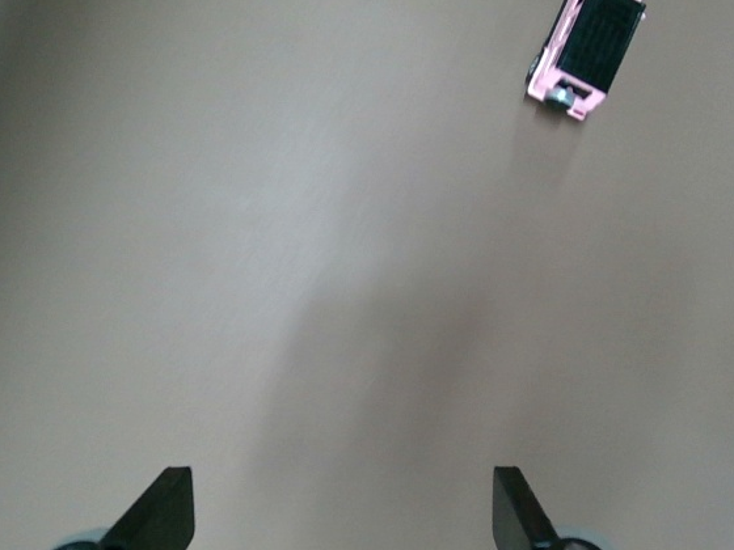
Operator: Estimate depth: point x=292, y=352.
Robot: Approximately 384 mm.
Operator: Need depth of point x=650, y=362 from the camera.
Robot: I'd say 399 mm.
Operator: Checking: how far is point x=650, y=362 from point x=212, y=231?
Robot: approx 356 mm
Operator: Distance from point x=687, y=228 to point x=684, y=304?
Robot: Best guess: 61 mm.
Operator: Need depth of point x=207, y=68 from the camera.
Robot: Depth: 374 mm.
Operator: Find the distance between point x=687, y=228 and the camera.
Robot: I'd say 396 mm.
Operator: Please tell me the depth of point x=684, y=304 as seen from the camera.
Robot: About 398 mm from the camera.
